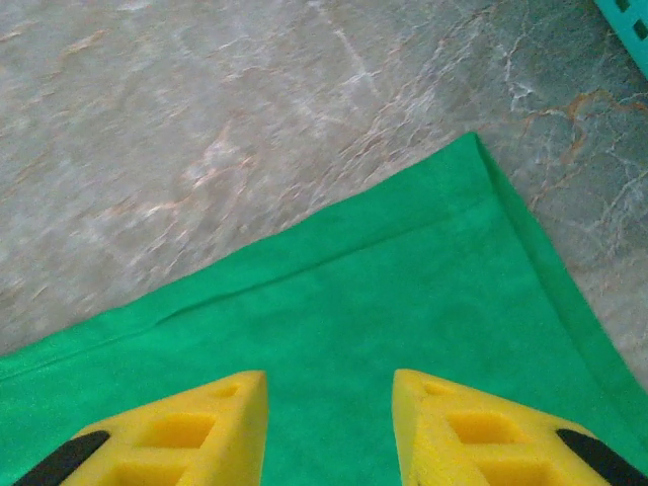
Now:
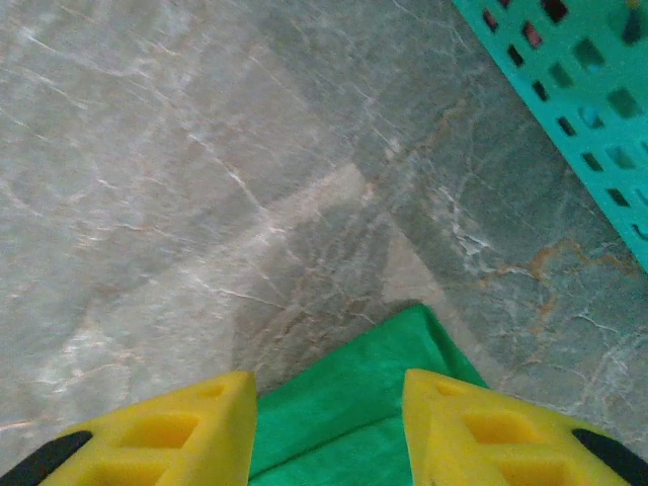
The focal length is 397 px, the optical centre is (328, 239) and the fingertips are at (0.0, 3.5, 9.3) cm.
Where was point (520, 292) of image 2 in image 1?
[557, 129]
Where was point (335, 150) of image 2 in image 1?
[417, 14]
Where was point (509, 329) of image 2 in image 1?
[544, 159]
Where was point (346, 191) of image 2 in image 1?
[422, 46]
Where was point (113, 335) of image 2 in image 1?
[240, 145]
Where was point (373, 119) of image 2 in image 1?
out of view
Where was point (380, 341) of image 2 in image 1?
[439, 160]
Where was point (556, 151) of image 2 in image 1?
[601, 18]
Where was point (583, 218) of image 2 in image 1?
[618, 72]
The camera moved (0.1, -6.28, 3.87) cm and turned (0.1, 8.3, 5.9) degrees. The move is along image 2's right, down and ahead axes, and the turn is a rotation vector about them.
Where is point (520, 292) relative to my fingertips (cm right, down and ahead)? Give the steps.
Match in image 1: (557, 129)
Lens distortion: small
Corrected for the turn = (557, 129) rotated by (-0.1, -8.3, -5.9) degrees = (475, 118)
Parallax in y = 118 - 292 = -174 px
Pixels from centre = 118 - 239 = -121 px
Depth = (focal length * move down - pixels from centre * move ahead) / parallax = (397 * (-6.28) - (-121) * 3.87) / (-174) = (-2493.16 - (-468.27)) / (-174) = -2024.89 / (-174) = 11.6 cm
Right of the camera = (x - centre x) * depth / focal length = (520 - 328) * 11.6 / 397 = 5.6 cm
Down from the camera = (y - centre y) * depth / focal length = (292 - 239) * 11.6 / 397 = 1.5 cm
From the fingertips = (right, down, depth) - fingertips = (5.6, 1.5, 11.6) - (0.0, 3.5, 9.3) = (5.6, -2.0, 2.3) cm
Would the fingertips close on that exact spot? no
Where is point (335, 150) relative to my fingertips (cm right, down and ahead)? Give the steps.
Match in image 1: (417, 14)
Lens distortion: small
Corrected for the turn = (417, 14) rotated by (-0.1, -8.3, -5.9) degrees = (335, 14)
Parallax in y = 14 - 150 = -136 px
Pixels from centre = 14 - 239 = -225 px
Depth = (focal length * move down - pixels from centre * move ahead) / parallax = (397 * (-6.28) - (-225) * 3.87) / (-136) = (-2493.16 - (-870.75)) / (-136) = -1622.41 / (-136) = 11.9 cm
Right of the camera = (x - centre x) * depth / focal length = (335 - 328) * 11.9 / 397 = 0.2 cm
Down from the camera = (y - centre y) * depth / focal length = (150 - 239) * 11.9 / 397 = -2.7 cm
From the fingertips = (right, down, depth) - fingertips = (0.2, -2.7, 11.9) - (0.0, 3.5, 9.3) = (0.2, -6.2, 2.6) cm
Would the fingertips close on that exact spot? no
